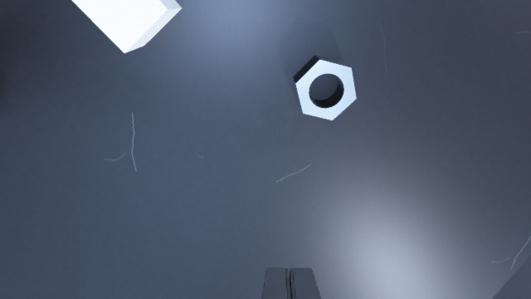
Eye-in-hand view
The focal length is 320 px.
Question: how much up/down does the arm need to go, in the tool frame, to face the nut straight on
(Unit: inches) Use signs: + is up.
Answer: 1.9

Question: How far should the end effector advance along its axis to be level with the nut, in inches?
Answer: 4.8

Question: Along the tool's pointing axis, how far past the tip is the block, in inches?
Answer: 3.8

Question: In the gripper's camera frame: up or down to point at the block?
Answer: up

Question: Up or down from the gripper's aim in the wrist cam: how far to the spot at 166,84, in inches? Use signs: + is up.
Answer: 2.2

